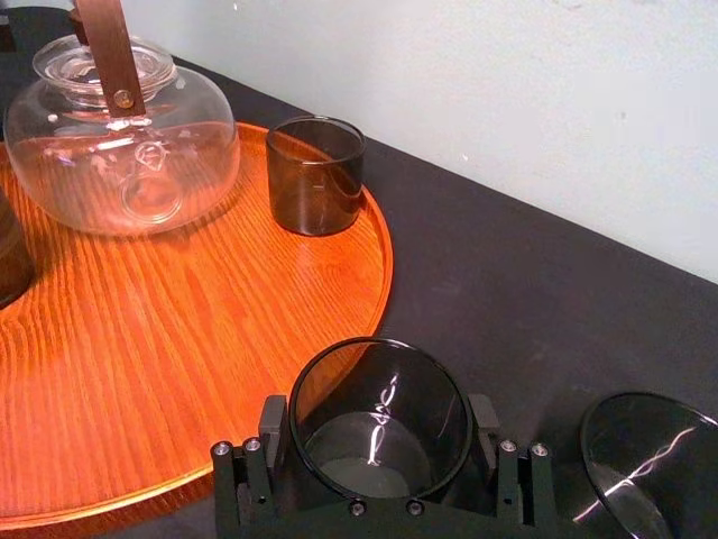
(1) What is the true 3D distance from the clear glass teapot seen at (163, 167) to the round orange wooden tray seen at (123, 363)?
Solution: 11.7 centimeters
